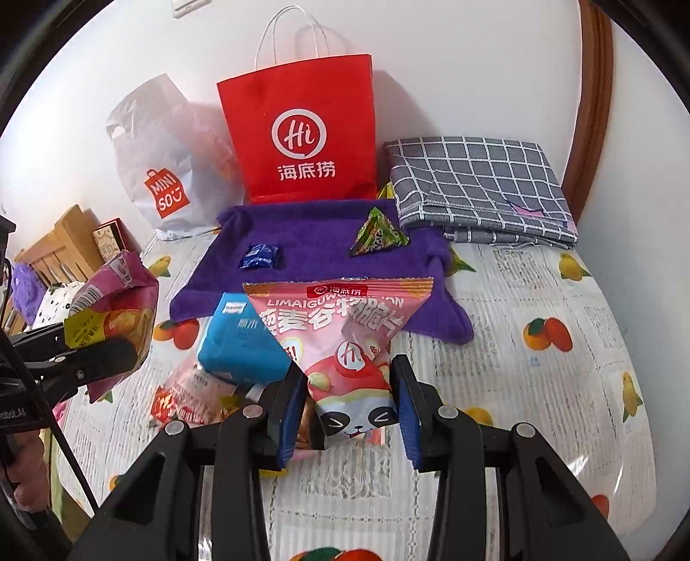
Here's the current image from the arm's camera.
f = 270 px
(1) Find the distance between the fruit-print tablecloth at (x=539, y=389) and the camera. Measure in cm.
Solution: About 22.2 centimetres.
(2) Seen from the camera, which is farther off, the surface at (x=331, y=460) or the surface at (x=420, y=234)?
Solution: The surface at (x=420, y=234).
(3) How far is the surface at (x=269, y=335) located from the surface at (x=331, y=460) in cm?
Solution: About 12.7 centimetres.
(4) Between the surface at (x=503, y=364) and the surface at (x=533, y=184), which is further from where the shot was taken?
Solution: The surface at (x=533, y=184).
